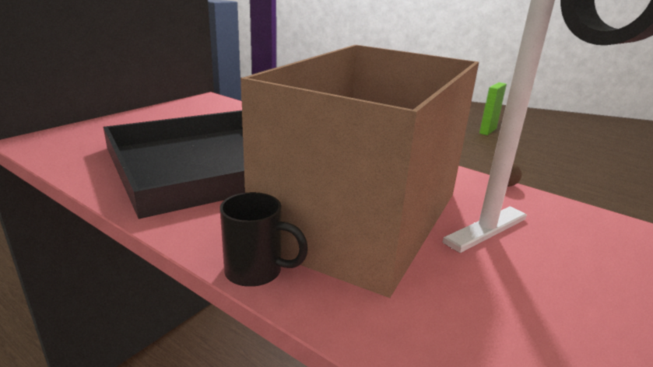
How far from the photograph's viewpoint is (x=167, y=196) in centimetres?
64.0

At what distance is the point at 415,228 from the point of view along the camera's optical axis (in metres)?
0.535

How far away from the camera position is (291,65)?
22.18 inches

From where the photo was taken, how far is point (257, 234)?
19.03 inches

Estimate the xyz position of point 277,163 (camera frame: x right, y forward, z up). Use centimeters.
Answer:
(-5.6, 50.9, 2.3)

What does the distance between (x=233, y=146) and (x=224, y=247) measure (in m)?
0.407

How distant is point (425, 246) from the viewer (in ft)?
1.975

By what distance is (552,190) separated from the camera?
7.919 ft

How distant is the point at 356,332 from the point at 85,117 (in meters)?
0.817

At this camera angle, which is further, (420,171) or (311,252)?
(311,252)

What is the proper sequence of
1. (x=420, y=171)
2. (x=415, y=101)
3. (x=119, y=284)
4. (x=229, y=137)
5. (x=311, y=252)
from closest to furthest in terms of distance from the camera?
1. (x=420, y=171)
2. (x=311, y=252)
3. (x=415, y=101)
4. (x=229, y=137)
5. (x=119, y=284)

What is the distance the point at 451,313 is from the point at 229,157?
50.6 centimetres

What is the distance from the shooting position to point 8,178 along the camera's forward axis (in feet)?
2.929

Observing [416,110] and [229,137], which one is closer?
[416,110]

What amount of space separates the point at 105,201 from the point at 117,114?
0.425 metres

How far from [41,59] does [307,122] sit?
2.276 feet

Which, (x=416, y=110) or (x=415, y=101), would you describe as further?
(x=415, y=101)

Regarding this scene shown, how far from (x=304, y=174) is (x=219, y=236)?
0.178m

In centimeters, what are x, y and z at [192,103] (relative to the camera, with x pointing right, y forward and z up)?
(-33.7, 112.7, 20.1)

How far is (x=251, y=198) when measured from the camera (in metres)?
0.536

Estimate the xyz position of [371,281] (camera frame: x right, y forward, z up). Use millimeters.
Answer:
(52, 510, -113)

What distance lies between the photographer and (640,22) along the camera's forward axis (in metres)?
0.435

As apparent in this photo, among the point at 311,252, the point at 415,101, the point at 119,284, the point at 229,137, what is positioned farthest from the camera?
the point at 119,284
